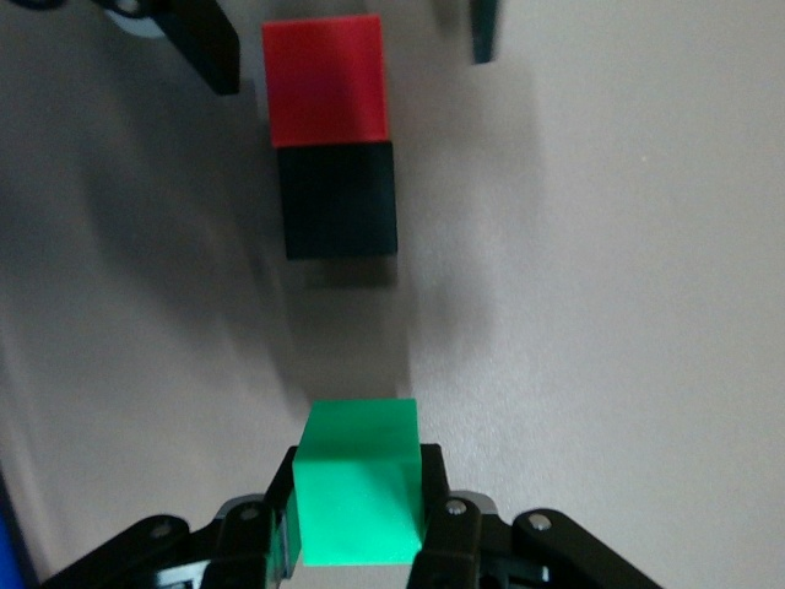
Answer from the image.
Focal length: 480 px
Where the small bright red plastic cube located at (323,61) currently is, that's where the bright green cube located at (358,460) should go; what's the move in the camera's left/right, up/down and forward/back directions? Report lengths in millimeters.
left 12, then up 112, then forward 16
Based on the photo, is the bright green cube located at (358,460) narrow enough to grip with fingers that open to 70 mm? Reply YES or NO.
YES
